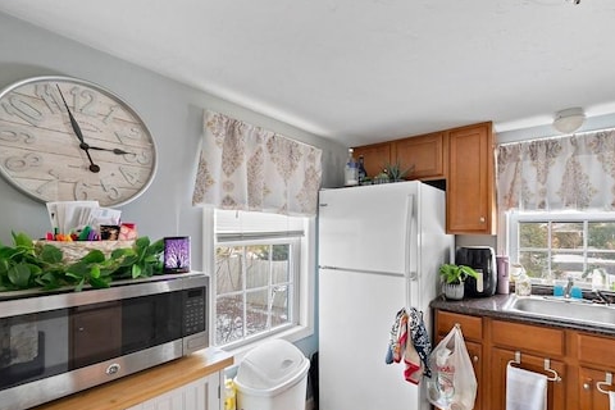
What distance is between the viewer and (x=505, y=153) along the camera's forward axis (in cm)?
217

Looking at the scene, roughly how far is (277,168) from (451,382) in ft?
5.73

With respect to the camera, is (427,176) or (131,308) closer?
(131,308)

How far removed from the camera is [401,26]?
1179 mm

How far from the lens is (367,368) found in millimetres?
1967

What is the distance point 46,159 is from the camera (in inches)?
52.5

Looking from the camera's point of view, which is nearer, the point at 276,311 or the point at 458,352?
the point at 458,352

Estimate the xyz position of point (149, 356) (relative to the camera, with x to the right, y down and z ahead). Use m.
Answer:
(-0.53, 0.52, 1.08)

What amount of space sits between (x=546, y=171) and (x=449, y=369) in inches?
60.0

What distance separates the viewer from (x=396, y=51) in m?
1.34

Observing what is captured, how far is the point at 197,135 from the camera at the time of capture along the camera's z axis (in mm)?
1818

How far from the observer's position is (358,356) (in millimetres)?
2024

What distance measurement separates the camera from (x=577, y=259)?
1916 mm

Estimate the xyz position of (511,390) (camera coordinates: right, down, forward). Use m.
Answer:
(1.17, 1.05, 1.52)

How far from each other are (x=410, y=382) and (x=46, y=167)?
2.06m

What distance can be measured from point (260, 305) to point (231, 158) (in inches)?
40.9

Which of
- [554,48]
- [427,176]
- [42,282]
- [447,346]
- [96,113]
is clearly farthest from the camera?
[427,176]

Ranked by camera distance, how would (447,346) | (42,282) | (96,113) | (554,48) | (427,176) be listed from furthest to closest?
(427,176) > (447,346) > (96,113) > (554,48) > (42,282)

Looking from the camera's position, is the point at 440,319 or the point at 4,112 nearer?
the point at 4,112

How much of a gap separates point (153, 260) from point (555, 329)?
6.48 feet

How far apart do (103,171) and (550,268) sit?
276 cm

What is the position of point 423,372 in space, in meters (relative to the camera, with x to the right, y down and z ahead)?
(0.71, 1.02, 1.70)

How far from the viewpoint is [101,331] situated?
1004 mm
